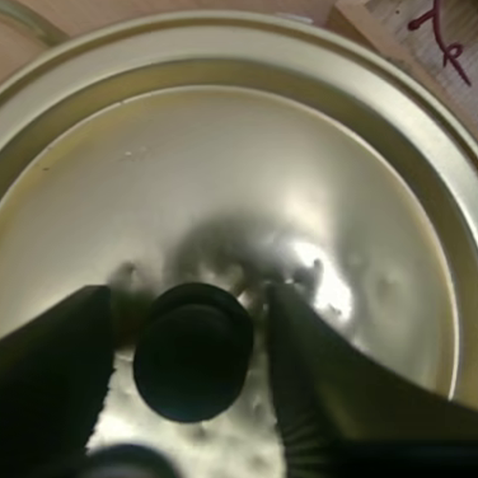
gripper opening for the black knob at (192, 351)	25mm.
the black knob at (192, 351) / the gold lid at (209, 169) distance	51mm.
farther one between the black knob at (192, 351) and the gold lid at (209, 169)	The gold lid.
